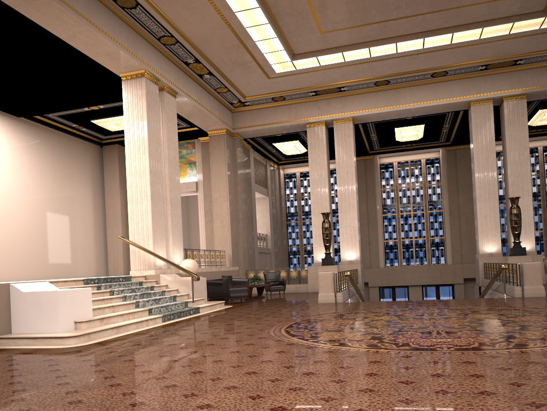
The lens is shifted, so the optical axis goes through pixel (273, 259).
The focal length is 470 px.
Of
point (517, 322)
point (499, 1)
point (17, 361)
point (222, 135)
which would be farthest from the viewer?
point (222, 135)

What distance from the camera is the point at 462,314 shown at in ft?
27.5

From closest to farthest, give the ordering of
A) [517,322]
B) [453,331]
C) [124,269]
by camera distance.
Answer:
[453,331], [517,322], [124,269]

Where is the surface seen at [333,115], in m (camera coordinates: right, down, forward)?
(2.20, -5.32, 17.37)

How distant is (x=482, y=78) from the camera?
629 inches

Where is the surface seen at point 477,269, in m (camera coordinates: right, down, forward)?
(7.09, 0.34, 16.37)

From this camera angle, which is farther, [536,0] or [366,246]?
[366,246]

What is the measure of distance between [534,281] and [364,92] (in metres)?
9.38

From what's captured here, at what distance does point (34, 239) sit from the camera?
52.1 ft

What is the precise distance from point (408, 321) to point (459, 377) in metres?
3.85

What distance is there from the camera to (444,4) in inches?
471

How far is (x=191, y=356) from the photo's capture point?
5.56 meters

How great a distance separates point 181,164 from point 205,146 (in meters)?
1.27

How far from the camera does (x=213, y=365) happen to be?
4.97 meters

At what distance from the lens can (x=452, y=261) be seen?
2271 cm

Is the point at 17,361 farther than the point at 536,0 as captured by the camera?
No

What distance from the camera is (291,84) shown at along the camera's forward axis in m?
16.4

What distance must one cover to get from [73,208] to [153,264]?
734 centimetres

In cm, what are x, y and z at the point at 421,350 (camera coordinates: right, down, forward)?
(164, 101, 524)

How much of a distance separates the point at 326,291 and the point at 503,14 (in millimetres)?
8814

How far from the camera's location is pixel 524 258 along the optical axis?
1434 centimetres

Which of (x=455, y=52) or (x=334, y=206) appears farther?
(x=334, y=206)

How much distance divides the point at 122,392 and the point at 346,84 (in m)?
14.8
